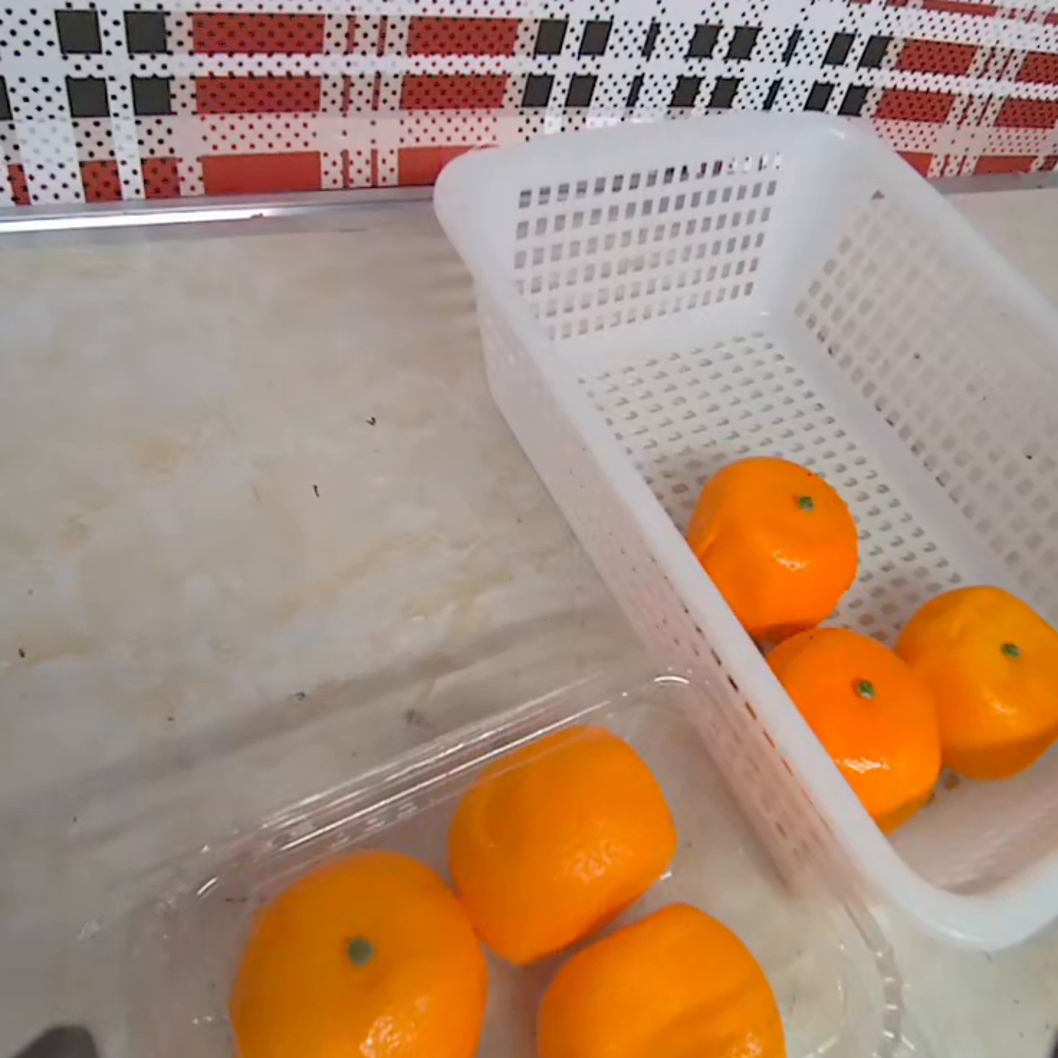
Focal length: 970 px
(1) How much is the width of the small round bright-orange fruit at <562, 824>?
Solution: I'd put it at 69 mm.
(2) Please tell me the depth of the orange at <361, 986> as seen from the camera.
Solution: Somewhere near 266 mm.
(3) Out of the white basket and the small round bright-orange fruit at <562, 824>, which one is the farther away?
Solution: The white basket, by depth.
